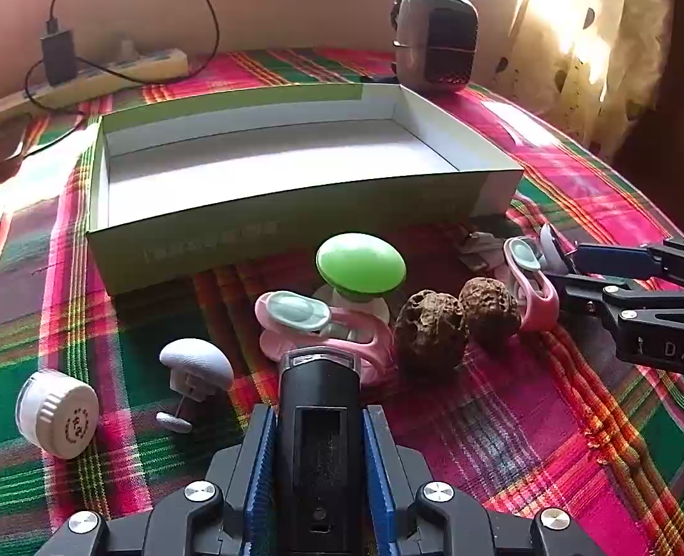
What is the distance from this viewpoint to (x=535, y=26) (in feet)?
2.083

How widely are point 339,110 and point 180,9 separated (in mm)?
361

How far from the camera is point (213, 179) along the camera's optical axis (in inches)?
8.74

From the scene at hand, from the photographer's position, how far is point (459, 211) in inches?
8.68

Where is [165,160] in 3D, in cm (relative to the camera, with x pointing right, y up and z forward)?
(-11.6, 8.1, 23.4)

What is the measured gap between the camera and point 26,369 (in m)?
0.119

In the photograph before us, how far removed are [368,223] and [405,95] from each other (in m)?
0.175

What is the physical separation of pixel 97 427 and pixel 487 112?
1.601 feet

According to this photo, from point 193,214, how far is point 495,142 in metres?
0.314

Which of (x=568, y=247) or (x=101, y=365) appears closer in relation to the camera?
(x=101, y=365)

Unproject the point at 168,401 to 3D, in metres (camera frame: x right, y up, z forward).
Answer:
(-0.061, -0.043, 0.123)

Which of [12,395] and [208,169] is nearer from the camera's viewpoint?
[12,395]

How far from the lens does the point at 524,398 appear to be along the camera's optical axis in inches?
5.67

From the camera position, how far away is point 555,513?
0.203 ft

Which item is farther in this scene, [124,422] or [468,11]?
[468,11]

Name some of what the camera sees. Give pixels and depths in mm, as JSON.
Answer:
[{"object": "black flashlight", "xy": [318, 446], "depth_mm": 99}]

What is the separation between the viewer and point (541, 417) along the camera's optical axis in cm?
13.9

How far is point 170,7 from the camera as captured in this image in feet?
1.368
